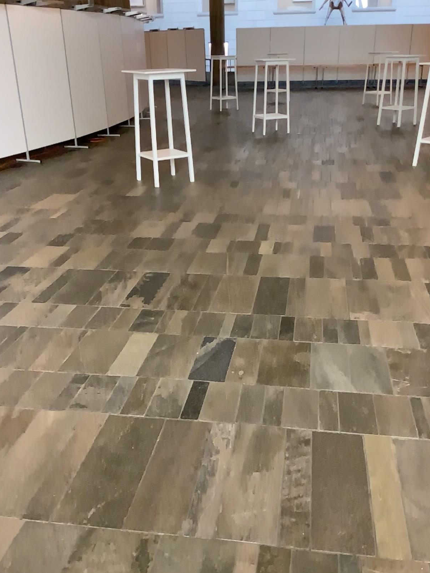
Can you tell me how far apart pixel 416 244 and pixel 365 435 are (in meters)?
2.47

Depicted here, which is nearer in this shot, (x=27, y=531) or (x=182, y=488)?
(x=27, y=531)

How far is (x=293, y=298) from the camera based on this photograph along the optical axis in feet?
11.5

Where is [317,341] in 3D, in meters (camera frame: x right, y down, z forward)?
(0.54, 0.29, 2.99)

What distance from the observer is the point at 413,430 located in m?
2.27

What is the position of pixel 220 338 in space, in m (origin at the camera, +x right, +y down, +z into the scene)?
(0.03, 0.28, 3.04)

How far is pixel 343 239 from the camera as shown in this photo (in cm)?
448

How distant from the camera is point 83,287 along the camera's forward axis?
3.72 metres

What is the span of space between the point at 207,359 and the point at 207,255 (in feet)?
4.95

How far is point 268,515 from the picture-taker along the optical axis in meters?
1.87

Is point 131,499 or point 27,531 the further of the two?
point 131,499

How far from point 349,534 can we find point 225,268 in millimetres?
2391

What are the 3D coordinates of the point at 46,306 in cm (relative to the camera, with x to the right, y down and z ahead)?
(-102, 12, 347)

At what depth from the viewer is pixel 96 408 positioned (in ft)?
8.12

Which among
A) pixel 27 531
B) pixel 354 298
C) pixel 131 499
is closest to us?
pixel 27 531

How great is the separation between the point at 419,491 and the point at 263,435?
0.62 meters

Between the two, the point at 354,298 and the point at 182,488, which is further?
the point at 354,298

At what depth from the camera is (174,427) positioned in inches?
92.2

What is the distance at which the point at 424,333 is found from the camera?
303 cm

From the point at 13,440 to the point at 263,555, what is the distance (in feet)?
3.71

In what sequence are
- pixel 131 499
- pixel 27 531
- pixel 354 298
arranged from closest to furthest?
1. pixel 27 531
2. pixel 131 499
3. pixel 354 298

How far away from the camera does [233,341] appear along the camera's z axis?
3006mm

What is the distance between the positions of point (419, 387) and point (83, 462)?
1496 mm
